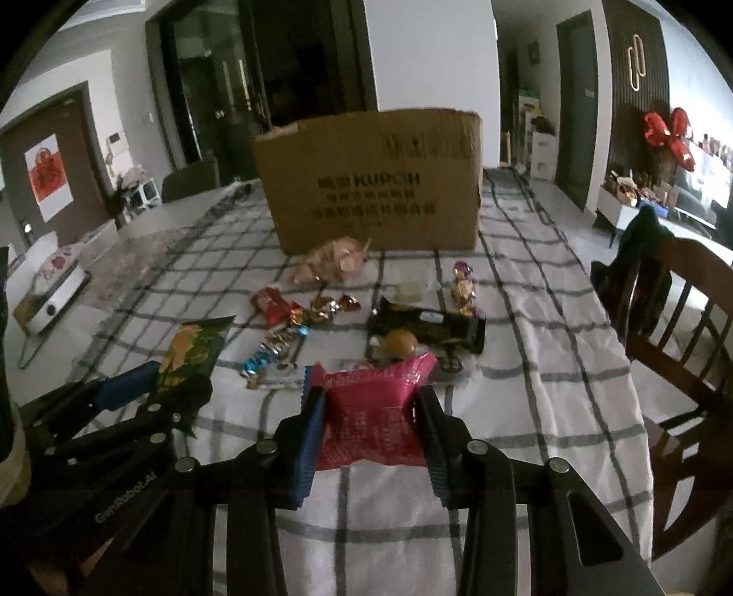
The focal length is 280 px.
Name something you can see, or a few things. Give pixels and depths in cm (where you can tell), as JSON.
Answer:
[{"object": "dark wrapper", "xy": [431, 324], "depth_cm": 21.0}, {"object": "wooden chair", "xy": [693, 265]}, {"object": "pink packet", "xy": [374, 414], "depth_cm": 9.9}, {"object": "crumpled tan bag", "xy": [334, 264], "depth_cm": 26.2}, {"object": "cardboard box", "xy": [371, 183], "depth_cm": 26.3}, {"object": "red pouch", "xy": [273, 306], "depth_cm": 24.0}]

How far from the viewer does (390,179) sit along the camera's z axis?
259 millimetres

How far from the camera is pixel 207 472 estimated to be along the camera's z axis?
0.059m

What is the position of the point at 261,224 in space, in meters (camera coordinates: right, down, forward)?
(-0.176, -0.124, 0.443)

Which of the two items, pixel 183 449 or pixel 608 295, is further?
pixel 608 295

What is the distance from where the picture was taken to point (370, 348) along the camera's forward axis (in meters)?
0.213

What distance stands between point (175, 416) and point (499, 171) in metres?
0.649

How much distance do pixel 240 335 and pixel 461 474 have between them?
0.228 metres

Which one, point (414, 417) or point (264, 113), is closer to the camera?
point (414, 417)

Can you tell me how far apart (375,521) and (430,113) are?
30.0cm

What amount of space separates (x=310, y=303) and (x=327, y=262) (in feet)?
0.138

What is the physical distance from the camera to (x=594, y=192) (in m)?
1.739

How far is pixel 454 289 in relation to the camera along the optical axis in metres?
0.237

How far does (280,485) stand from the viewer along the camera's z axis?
0.058 metres

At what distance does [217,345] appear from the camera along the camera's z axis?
0.161m

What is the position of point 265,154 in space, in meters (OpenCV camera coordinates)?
(-0.103, -0.148, 0.252)

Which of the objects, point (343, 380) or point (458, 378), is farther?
point (458, 378)

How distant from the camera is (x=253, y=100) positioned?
1.303 meters
